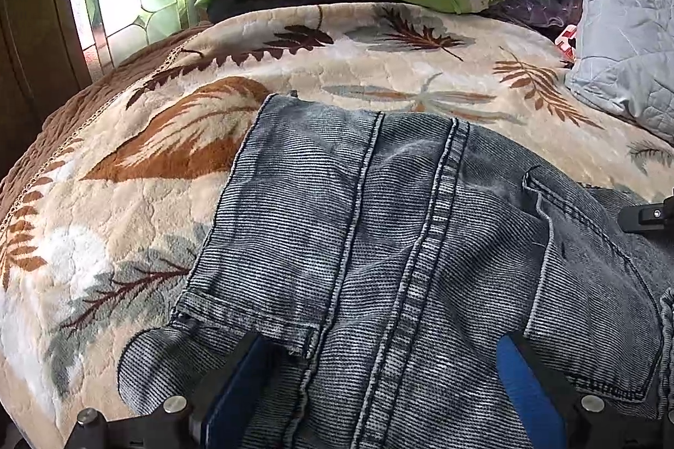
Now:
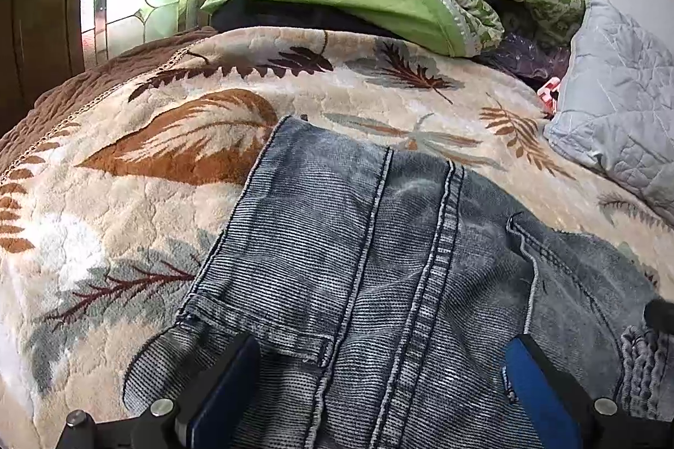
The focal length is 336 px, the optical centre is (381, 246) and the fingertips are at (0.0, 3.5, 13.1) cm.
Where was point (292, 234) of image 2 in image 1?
[275, 217]
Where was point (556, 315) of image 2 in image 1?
[578, 283]
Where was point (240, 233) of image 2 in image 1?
[226, 221]
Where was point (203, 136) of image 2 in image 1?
[196, 130]
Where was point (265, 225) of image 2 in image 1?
[249, 210]
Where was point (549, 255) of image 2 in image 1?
[574, 212]
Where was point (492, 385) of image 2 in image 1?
[492, 371]
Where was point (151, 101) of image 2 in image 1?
[148, 104]
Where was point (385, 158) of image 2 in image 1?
[374, 124]
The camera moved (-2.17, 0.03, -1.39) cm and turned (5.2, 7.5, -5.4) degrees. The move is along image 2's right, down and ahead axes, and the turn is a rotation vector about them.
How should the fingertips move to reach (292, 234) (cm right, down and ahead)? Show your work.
Same point in image 1: (275, 217)
Lens distortion: small
With the camera's turn undone = (275, 217) rotated by (-5.2, -7.5, 5.4) degrees = (227, 234)
Parallax in x = 227 - 292 = -65 px
Pixels from centre = 227 - 381 = -154 px
Depth = (focal length · move right - pixels from centre · move ahead) / parallax = (336 · (-2.17) - (-154) · (-1.39)) / (-65) = (-729.12 - 214.06) / (-65) = -943.18 / (-65) = 14.5 cm
Right of the camera = (x - centre x) · depth / focal length = (292 - 381) · 14.5 / 336 = -3.8 cm
Down from the camera = (y - centre y) · depth / focal length = (234 - 246) · 14.5 / 336 = -0.5 cm
From the fingertips = (right, down, depth) - fingertips = (-3.8, -0.5, 14.5) - (0.0, 3.5, 13.1) = (-3.8, -4.0, 1.4) cm
Between the fingers? no
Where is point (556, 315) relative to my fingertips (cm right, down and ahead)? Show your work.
Same point in image 1: (578, 283)
Lens distortion: noticeable, but triangulation still works here
With the camera's turn undone = (578, 283) rotated by (-5.2, -7.5, 5.4) degrees = (520, 326)
Parallax in x = 520 - 556 = -36 px
Pixels from centre = 520 - 381 = 139 px
Depth = (focal length · move right - pixels from centre · move ahead) / parallax = (336 · (-2.17) - 139 · (-1.39)) / (-36) = (-729.12 - (-193.21)) / (-36) = -535.91 / (-36) = 14.9 cm
Right of the camera ≈ 8.8 cm
Down from the camera ≈ 3.4 cm
From the fingertips = (right, down, depth) - fingertips = (8.8, 3.4, 14.9) - (0.0, 3.5, 13.1) = (8.8, -0.1, 1.8) cm
Between the fingers? no
